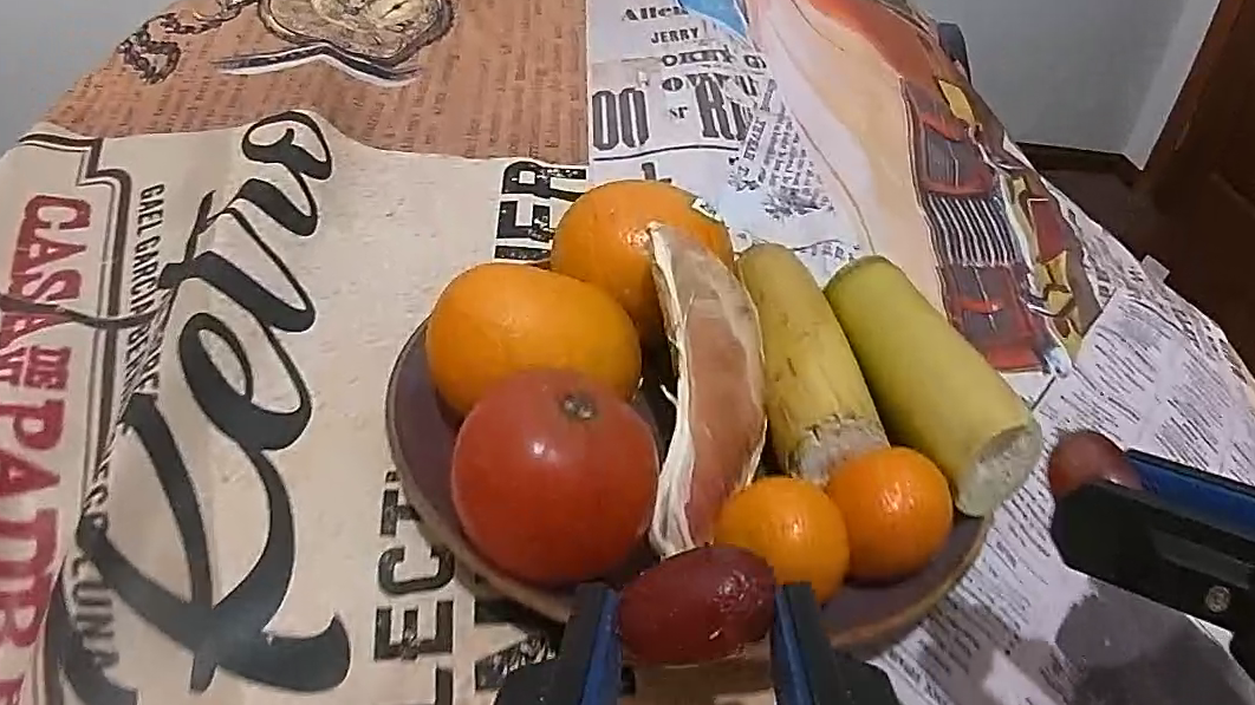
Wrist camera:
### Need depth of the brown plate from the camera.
Looks like 174 mm.

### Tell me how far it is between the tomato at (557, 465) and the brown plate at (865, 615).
Looks like 84 mm.

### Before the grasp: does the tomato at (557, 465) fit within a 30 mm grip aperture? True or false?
False

